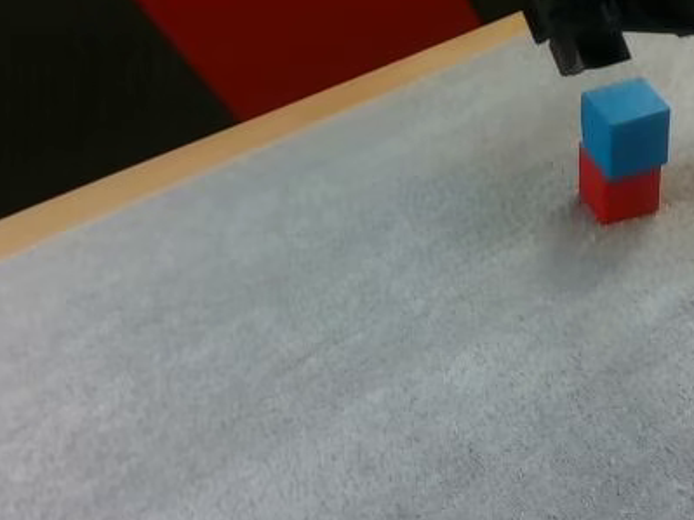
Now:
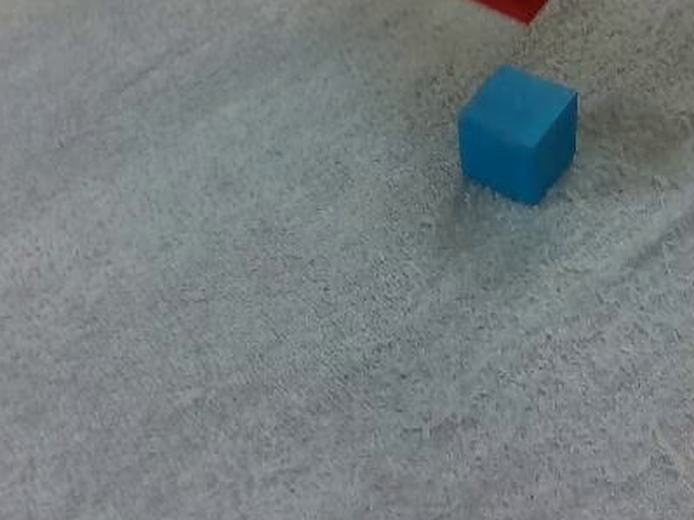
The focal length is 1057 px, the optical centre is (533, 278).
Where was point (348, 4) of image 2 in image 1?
[487, 300]
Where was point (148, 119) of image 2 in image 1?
[302, 403]
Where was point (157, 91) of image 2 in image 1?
[311, 377]
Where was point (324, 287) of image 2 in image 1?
out of view
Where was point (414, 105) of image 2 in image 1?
[544, 397]
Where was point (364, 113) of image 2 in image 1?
[497, 404]
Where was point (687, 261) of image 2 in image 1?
out of view
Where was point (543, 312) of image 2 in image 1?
out of view
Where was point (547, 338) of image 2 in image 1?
out of view
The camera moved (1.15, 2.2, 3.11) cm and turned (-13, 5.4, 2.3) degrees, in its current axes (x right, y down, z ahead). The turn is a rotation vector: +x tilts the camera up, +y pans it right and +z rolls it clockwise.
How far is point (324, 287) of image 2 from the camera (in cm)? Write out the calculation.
Match in image 1: out of view, so can't triangulate
Estimated depth ≈ 45.4 cm
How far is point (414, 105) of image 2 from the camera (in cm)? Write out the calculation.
Match in image 1: (544, 397)
Lens distortion: small
Corrected for the turn = (544, 397) rotated by (13, -5.4, -2.3) degrees = (444, 158)
Disparity in y = 158 - 105 = 53 px
Pixels from centre = 158 - 278 = -120 px
Depth = (focal length * move down - pixels from centre * move ahead) / disparity = (1057 * 2.2 - (-120) * 3.11) / 53 = (2325.4 - (-373.2)) / 53 = 2698.6 / 53 = 50.9 cm
